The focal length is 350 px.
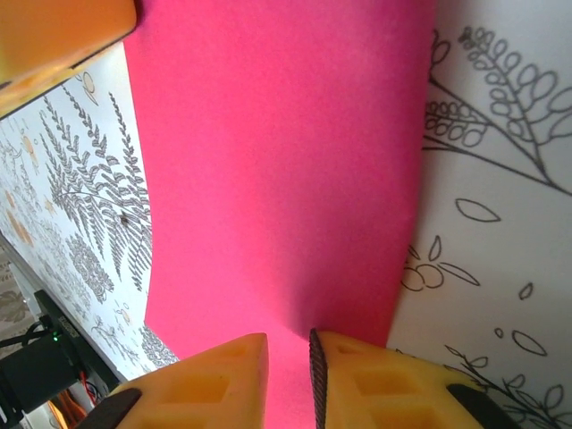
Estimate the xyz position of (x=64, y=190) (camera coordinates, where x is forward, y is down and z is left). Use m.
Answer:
(0.200, -0.014, 0.129)

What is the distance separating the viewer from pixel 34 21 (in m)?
0.069

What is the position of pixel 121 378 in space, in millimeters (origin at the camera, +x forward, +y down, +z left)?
(309, 147, 150)

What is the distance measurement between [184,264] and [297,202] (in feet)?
0.214

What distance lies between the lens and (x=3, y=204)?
15.12 inches

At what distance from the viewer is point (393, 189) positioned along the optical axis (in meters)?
0.061

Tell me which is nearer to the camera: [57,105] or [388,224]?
[388,224]

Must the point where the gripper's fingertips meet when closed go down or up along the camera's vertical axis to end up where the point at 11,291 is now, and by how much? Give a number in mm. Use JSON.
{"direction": "down", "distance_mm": 100}

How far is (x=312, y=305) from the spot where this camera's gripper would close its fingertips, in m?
0.015

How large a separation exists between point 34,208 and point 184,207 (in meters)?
0.239

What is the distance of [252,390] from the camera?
0.204 ft

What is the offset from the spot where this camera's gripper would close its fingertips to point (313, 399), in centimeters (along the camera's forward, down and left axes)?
(1.1, 2.0, -0.6)

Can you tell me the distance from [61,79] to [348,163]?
87mm

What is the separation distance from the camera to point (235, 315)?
4.53 inches

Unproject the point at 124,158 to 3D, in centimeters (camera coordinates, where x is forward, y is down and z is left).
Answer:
(13.0, -2.1, 6.2)

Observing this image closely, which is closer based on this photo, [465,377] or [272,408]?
[465,377]

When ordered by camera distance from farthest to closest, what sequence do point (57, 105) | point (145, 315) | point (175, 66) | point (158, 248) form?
point (145, 315) > point (57, 105) > point (158, 248) > point (175, 66)

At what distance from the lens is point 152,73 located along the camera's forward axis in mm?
95

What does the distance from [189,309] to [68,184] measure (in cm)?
11.2

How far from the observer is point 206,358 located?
0.242 feet

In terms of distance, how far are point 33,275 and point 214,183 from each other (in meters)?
0.470

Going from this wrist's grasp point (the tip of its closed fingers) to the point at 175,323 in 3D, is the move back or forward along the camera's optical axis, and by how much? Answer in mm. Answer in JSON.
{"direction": "forward", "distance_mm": 61}

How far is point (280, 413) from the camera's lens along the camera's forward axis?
0.390ft

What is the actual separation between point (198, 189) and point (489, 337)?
0.259ft

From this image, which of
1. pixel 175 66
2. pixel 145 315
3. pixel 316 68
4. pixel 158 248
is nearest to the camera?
pixel 316 68

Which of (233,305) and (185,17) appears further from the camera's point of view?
(233,305)

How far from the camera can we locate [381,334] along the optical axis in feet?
0.251
